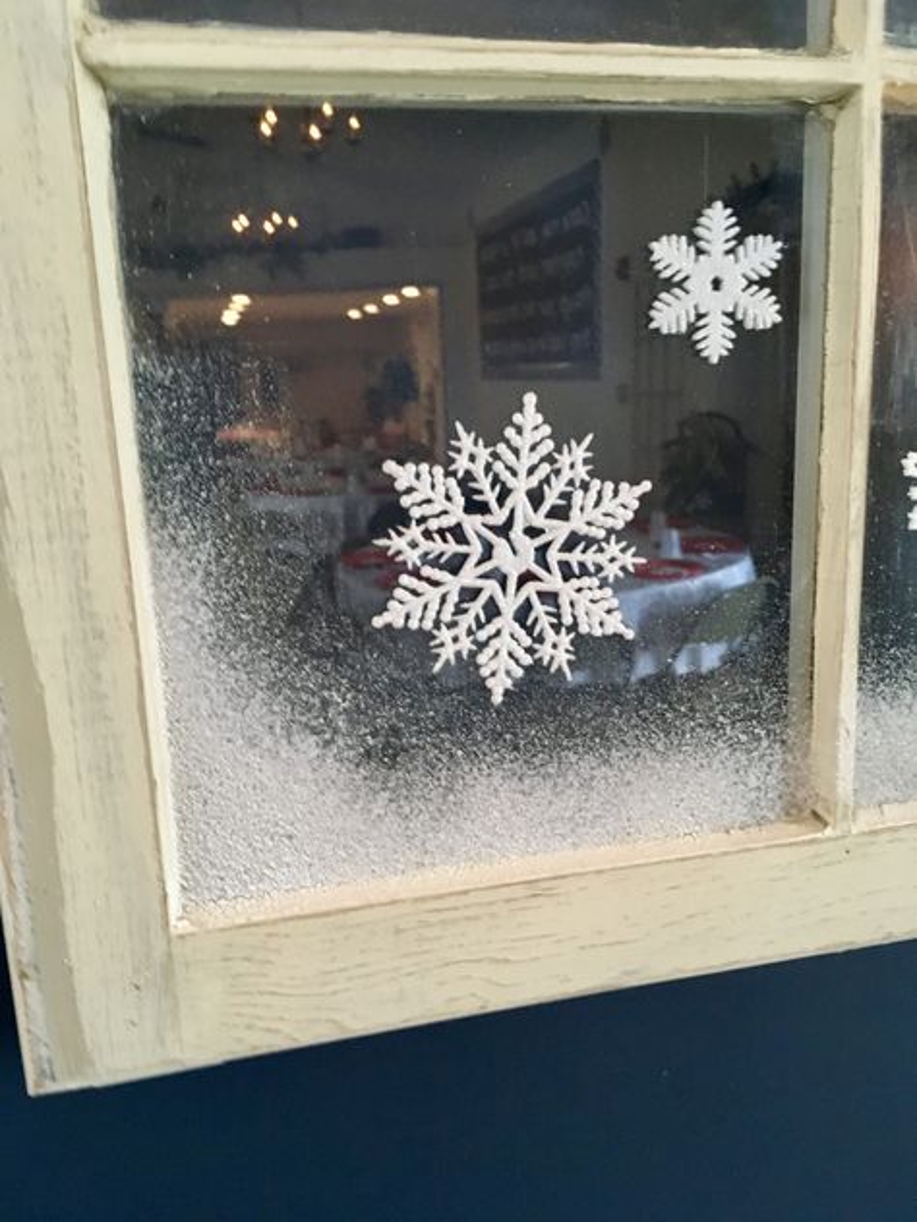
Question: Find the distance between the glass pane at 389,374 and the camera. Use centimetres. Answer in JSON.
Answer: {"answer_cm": 62.2}

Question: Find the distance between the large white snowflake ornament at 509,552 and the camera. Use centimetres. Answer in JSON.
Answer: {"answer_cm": 64.7}

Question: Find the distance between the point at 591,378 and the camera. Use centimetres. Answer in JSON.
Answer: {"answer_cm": 64.3}

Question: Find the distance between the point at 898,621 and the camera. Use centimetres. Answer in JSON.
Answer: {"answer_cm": 70.8}

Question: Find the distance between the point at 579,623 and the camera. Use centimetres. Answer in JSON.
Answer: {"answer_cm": 65.9}

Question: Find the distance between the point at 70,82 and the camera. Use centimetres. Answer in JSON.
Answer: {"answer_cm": 56.3}

